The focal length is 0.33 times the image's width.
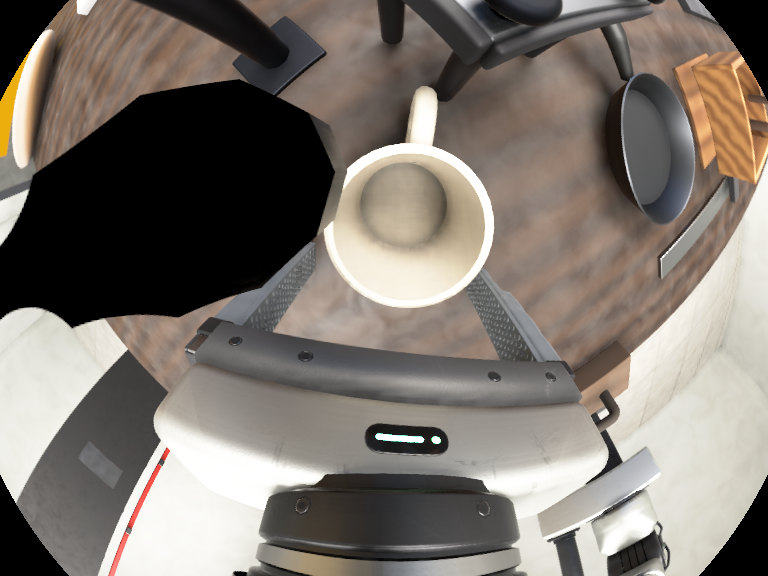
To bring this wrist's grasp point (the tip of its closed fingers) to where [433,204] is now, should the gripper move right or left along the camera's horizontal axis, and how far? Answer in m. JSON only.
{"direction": "right", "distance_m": 0.028}

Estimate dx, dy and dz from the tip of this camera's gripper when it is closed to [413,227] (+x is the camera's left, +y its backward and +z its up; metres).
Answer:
(-0.014, 0.020, 0.028)

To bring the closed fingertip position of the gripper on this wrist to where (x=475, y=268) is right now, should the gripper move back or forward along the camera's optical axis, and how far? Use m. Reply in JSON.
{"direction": "back", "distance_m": 0.093}

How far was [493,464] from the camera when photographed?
4.5 centimetres

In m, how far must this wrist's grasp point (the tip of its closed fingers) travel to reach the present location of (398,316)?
0.049

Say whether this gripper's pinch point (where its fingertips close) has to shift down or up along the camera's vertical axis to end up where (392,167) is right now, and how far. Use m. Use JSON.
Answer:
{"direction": "up", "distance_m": 0.068}

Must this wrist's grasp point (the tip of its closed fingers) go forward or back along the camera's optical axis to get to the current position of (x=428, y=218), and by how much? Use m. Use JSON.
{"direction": "back", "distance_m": 0.023}

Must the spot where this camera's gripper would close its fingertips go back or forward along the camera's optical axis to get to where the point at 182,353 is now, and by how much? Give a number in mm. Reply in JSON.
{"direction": "forward", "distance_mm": 68}

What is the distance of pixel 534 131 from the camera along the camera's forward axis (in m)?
0.152

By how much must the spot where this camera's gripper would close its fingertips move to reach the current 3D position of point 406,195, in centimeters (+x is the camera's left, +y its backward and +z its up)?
(-0.8, 3.0, 4.9)

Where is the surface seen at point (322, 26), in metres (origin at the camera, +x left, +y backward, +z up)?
(0.047, -0.120, 0.201)

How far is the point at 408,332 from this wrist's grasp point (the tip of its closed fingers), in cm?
6.8

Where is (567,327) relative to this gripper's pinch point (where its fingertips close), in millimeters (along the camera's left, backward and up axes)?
(-194, -23, -61)

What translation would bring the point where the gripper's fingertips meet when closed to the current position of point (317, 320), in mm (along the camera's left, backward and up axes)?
(70, -28, -48)

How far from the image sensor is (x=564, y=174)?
16.4 cm

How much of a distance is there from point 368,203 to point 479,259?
100 millimetres

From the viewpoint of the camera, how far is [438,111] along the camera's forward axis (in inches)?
6.01

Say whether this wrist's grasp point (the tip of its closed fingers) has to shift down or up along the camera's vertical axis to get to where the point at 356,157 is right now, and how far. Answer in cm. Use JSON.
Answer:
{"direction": "up", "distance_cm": 7.8}

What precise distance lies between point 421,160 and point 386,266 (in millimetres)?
66

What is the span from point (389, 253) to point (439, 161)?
8.5 centimetres
